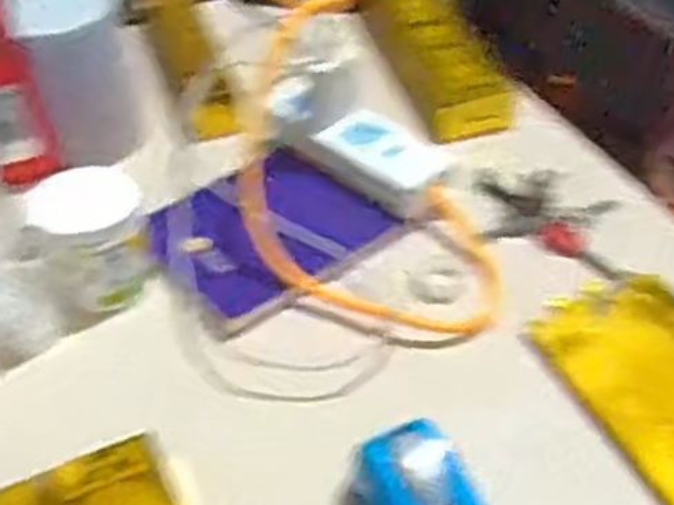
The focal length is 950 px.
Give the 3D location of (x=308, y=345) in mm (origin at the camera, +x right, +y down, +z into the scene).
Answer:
(-20, 65, 665)

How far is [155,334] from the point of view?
2.314 feet

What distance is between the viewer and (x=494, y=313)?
0.69 m

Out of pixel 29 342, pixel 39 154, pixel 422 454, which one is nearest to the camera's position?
pixel 422 454

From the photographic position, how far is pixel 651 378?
25.48 inches

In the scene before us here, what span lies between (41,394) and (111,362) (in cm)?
5.4

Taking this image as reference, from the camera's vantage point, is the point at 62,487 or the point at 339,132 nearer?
the point at 62,487

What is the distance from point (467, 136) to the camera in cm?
81.4

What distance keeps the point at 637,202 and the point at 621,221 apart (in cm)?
3.0

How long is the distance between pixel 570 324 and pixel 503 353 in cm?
5.5

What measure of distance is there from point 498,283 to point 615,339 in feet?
0.31

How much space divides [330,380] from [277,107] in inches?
10.71

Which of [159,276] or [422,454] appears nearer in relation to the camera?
[422,454]

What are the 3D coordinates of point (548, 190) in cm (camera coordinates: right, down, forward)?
(16.9, -4.9, 76.9)

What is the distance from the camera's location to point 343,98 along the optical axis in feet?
2.59

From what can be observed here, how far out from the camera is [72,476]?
55.2cm

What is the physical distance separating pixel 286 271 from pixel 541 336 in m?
0.19

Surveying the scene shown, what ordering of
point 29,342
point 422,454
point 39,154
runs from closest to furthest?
1. point 422,454
2. point 29,342
3. point 39,154

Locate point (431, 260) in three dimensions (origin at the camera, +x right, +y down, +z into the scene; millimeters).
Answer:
(71, 6, 716)

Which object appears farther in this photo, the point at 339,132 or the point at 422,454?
the point at 339,132

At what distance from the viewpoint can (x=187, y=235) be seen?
2.370ft

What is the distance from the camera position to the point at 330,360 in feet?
2.15

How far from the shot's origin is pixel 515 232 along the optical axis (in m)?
0.73
